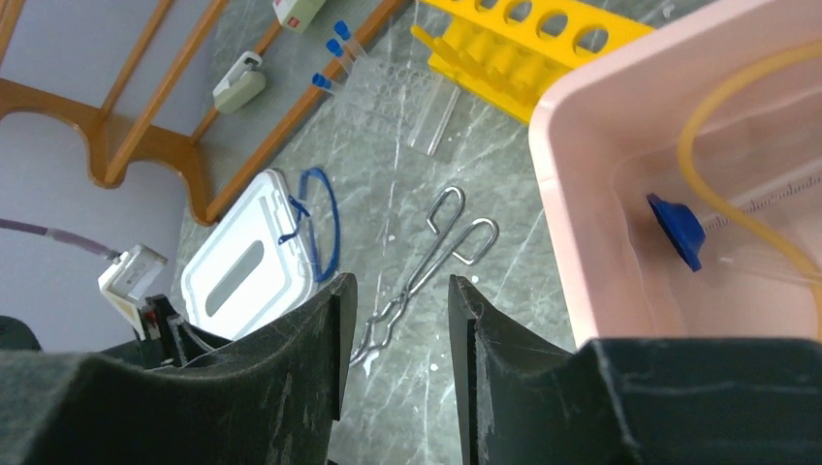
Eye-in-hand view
I need to center on the yellow hose. Shift left or right?
=> right
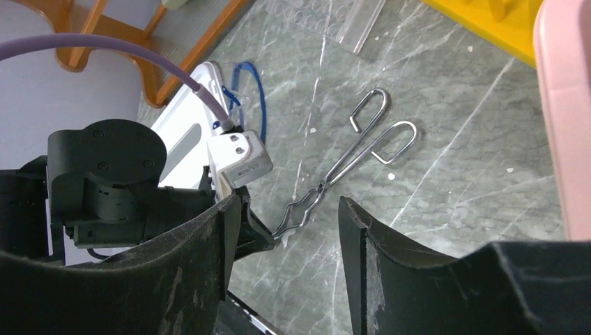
I need to center on the pink bin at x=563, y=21. Shift left or right?
=> right
